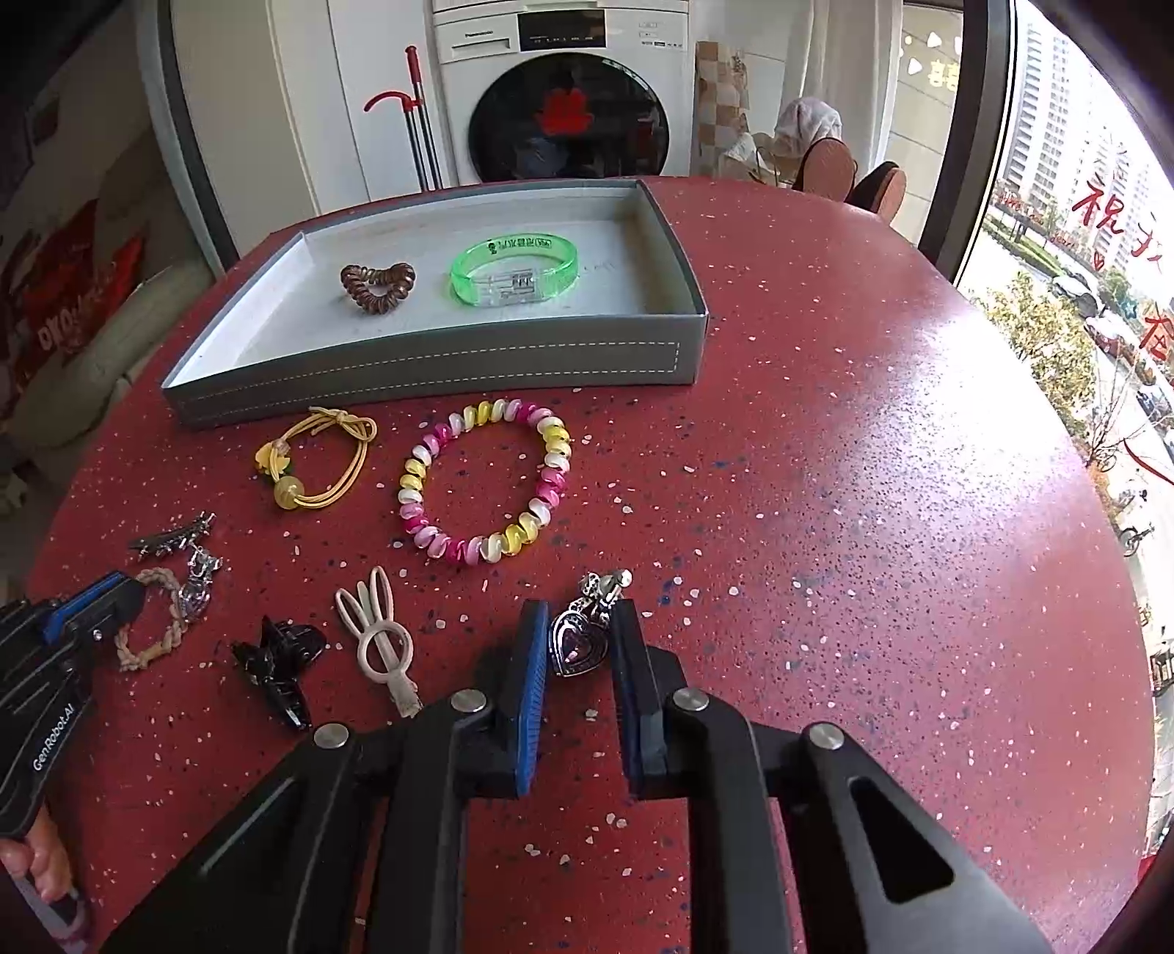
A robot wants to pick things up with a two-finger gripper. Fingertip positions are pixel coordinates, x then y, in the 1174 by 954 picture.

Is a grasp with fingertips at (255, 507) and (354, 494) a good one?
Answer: No

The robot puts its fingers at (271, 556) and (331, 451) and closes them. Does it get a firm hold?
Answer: Yes

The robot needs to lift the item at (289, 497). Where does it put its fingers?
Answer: [[288, 530], [313, 470]]

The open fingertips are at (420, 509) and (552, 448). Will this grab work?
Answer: No

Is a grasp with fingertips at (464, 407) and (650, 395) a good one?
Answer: No

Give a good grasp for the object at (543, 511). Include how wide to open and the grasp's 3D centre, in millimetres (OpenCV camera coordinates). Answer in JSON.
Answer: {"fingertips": [[376, 517], [598, 440]], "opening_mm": 90, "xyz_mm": [-33, -9, 164]}

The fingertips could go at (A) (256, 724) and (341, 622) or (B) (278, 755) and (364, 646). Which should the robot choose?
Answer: A

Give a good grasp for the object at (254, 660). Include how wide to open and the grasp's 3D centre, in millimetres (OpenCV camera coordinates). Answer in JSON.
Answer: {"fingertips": [[250, 710], [334, 615]], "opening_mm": 49, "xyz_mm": [-95, 54, 121]}

